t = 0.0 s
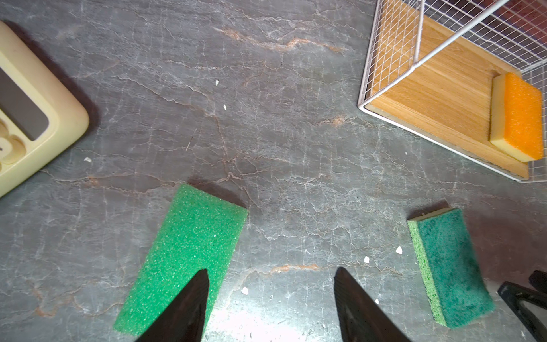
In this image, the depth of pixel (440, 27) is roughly 30.8 cm.
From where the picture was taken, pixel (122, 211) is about 17.9 cm away.
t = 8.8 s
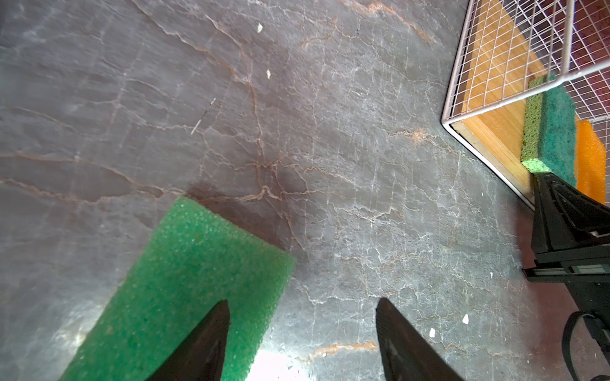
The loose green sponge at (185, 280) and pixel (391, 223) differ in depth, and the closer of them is the loose green sponge at (185, 280).
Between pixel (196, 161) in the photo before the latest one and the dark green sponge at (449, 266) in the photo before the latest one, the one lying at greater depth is the dark green sponge at (449, 266) in the photo before the latest one.
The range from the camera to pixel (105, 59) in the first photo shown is 19.9 cm.
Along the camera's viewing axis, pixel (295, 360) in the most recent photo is 13.4 cm out.
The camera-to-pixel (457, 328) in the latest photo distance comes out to 19.9 cm.
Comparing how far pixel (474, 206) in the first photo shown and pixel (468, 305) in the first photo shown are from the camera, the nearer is pixel (468, 305) in the first photo shown.
